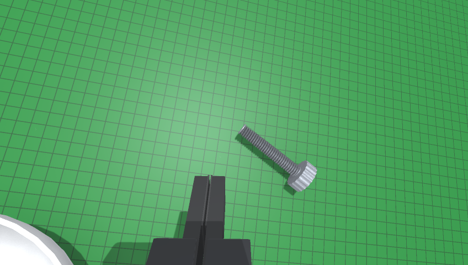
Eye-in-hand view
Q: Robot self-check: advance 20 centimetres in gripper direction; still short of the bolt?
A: No
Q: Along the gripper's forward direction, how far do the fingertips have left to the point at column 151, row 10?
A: 19.2 centimetres
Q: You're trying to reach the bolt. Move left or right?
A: Right
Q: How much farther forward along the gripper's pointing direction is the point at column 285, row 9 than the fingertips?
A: 23.0 centimetres
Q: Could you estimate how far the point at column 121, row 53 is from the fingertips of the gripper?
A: 18.3 centimetres
